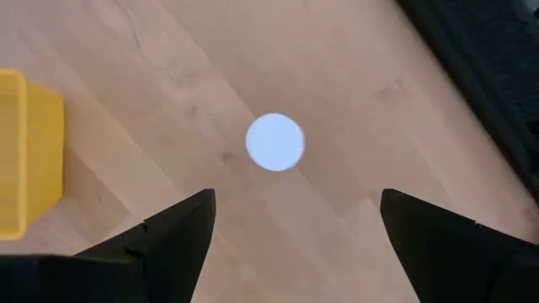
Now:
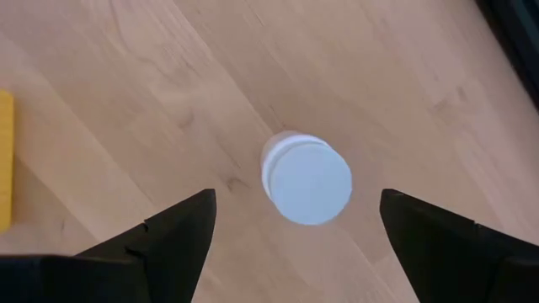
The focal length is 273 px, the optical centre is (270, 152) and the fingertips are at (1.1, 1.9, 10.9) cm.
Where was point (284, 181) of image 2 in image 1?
[258, 141]
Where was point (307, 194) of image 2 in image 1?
[275, 150]
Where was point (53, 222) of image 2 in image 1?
[92, 196]
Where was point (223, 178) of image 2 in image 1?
[220, 154]
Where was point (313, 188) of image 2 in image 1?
[279, 147]
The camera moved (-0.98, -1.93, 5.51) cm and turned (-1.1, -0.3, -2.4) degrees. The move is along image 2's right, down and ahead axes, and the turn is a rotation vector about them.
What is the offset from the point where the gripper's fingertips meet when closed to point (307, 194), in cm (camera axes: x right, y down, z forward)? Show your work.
Same point in image 1: (275, 150)
Lens distortion: small
Corrected for the turn = (275, 150) rotated by (1.1, 0.3, 2.4) degrees = (277, 145)
Parallax in y = 145 - 194 = -49 px
Pixels from centre = 145 - 152 = -7 px
Depth = (focal length * move down - pixels from centre * move ahead) / parallax = (273 * (-1.93) - (-7) * 5.51) / (-49) = (-526.89 - (-38.57)) / (-49) = -488.32 / (-49) = 10.0 cm
Right of the camera = (x - centre x) * depth / focal length = (307 - 270) * 10.0 / 273 = 1.4 cm
Down from the camera = (y - centre y) * depth / focal length = (194 - 152) * 10.0 / 273 = 1.5 cm
From the fingertips = (right, down, depth) - fingertips = (1.4, 1.5, 10.0) - (1.1, 1.9, 10.9) = (0.3, -0.4, -0.9) cm
Between the fingers? yes
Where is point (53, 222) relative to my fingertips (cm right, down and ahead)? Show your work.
Same point in image 1: (92, 196)
Lens distortion: small
Corrected for the turn = (92, 196) rotated by (1.1, 0.3, 2.4) degrees = (93, 183)
Parallax in x = 93 - 53 = 40 px
Pixels from centre = 93 - 270 = -177 px
Depth = (focal length * move right - pixels from centre * move ahead) / parallax = (273 * (-0.98) - (-177) * 5.51) / 40 = (-267.54 - (-975.27)) / 40 = 707.73 / 40 = 17.7 cm
Right of the camera: about -14.3 cm
Down from the camera: about 4.6 cm
From the fingertips = (right, down, depth) - fingertips = (-14.3, 4.6, 17.7) - (1.1, 1.9, 10.9) = (-15.4, 2.7, 6.8) cm
Between the fingers? no
